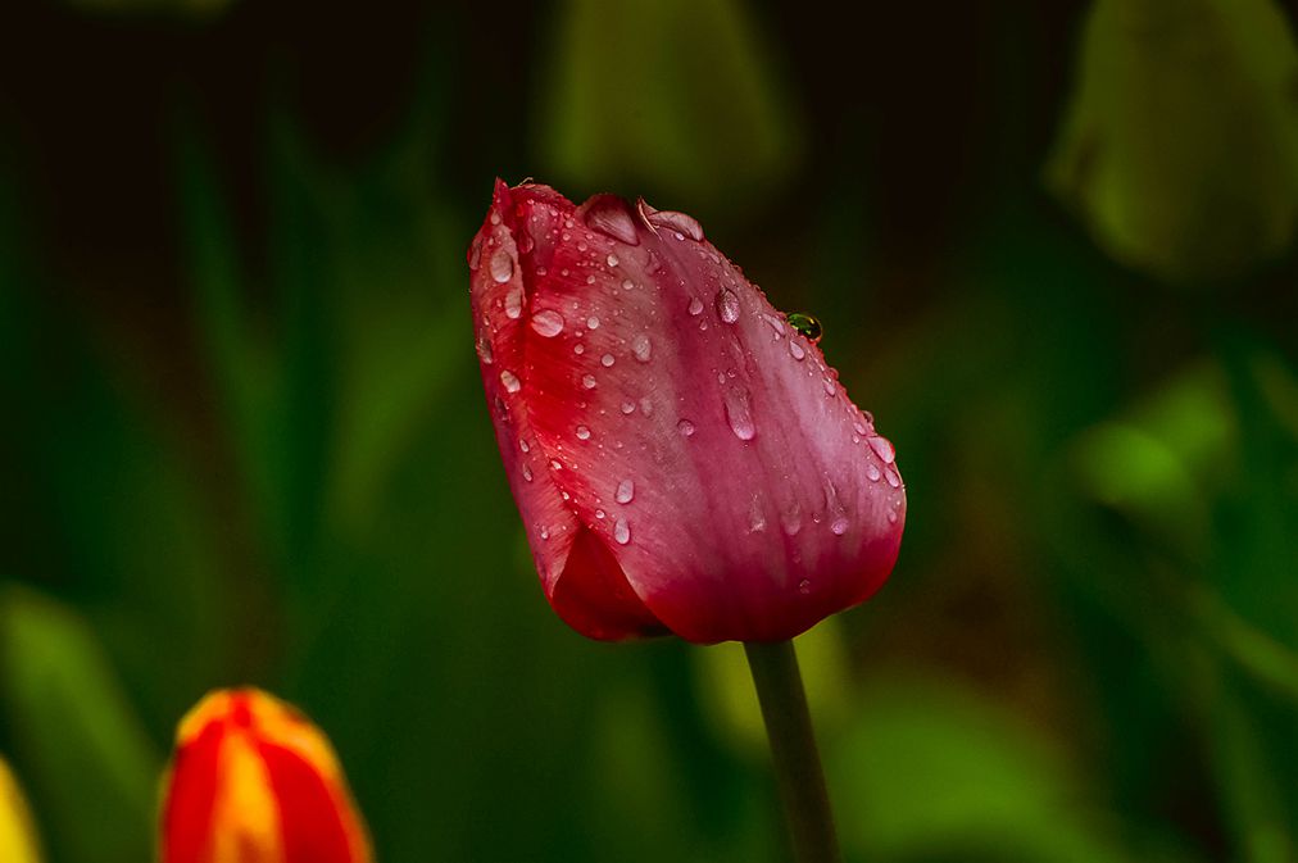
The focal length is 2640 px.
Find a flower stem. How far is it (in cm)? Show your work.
Location: (793, 750)
Opposite edges: (767, 644), (822, 862)
Size in the image = √((822 − 767)² + (862 − 644)²) = 225 px
True size ≈ 2.7 cm
Depth = focal length × true size / size in the image = 2640 × 2.7 / 225 = 31.7 cm
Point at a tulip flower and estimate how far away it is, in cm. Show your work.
Location: (671, 430)
Opposite edges: (497, 185), (820, 617)
Size in the image = √((820 − 497)² + (617 − 185)²) = 539 px
True size ≈ 6.2 cm
Depth = focal length × true size / size in the image = 2640 × 6.2 / 539 = 30.4 cm
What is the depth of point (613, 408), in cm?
30.1
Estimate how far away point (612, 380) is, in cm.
30.0
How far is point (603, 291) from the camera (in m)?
0.30
